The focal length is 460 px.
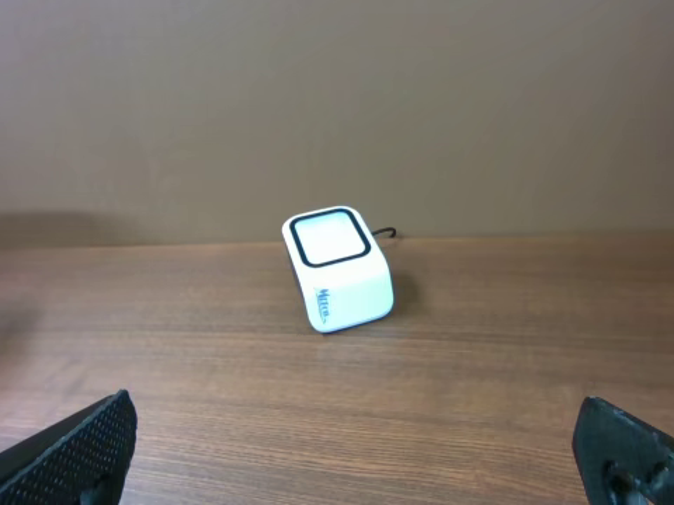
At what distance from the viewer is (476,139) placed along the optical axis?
0.551 metres

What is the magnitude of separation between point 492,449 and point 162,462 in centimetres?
23.5

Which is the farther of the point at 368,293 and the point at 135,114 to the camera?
the point at 135,114

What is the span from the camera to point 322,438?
1.090 feet

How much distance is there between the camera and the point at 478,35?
499 mm

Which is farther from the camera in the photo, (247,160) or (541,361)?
(247,160)

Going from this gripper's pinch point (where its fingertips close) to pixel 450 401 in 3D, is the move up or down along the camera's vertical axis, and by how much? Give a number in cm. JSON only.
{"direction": "down", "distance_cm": 8.0}

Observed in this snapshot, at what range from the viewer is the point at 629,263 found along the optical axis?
484 millimetres

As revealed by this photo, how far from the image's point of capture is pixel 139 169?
2.269ft

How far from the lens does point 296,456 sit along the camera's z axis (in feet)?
1.054

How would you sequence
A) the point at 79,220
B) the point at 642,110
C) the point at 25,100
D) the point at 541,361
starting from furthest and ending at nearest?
the point at 79,220, the point at 25,100, the point at 642,110, the point at 541,361

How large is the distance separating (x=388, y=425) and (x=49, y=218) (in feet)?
2.333

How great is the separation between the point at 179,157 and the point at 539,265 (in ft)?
1.667

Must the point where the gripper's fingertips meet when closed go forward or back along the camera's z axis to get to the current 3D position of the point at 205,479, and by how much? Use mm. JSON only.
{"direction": "forward", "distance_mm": 221}

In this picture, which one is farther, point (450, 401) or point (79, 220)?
point (79, 220)

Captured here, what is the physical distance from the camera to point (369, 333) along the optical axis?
0.441m

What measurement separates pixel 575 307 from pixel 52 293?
2.132ft

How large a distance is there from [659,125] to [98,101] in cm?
72.3

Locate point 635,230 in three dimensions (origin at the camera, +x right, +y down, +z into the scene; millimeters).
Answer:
(372, -27, 549)

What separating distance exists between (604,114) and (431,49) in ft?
0.690

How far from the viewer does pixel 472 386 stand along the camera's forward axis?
35.5 cm

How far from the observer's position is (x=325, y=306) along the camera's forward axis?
0.437 m

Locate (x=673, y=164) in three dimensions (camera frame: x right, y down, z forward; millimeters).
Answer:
(391, -102, 509)

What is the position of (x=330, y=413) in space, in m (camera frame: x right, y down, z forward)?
(-0.004, 0.125, 0.354)

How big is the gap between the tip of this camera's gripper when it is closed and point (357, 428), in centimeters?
25.9

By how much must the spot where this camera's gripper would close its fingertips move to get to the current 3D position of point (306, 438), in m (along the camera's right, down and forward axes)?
(-0.025, 0.102, 0.240)

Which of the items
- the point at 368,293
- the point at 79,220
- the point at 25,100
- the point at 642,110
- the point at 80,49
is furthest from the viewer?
the point at 79,220
